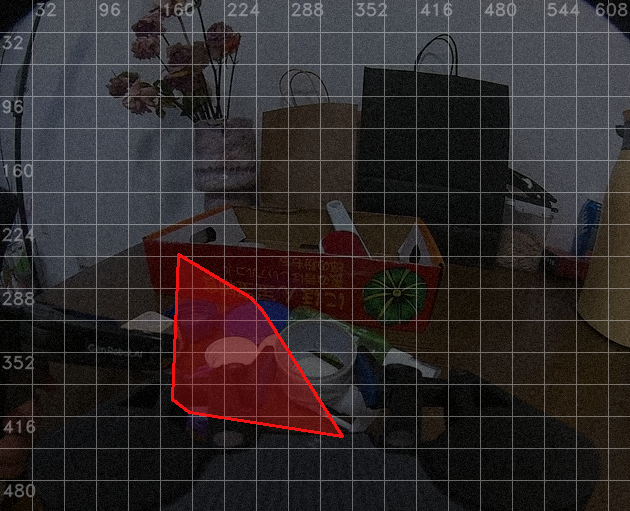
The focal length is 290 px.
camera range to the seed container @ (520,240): 42.1 centimeters
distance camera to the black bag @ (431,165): 42.2 centimeters
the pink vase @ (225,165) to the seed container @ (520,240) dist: 56.4 centimeters
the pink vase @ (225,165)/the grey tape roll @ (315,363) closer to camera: the grey tape roll
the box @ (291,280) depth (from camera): 27.8 centimeters
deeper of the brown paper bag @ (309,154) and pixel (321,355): the brown paper bag @ (309,154)
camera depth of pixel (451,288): 36.9 centimeters
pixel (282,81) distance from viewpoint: 52.2 centimeters
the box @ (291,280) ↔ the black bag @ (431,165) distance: 31.7 centimeters
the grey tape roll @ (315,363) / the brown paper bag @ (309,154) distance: 46.2 centimeters
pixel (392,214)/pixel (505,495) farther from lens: pixel (392,214)
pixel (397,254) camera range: 47.2 centimeters
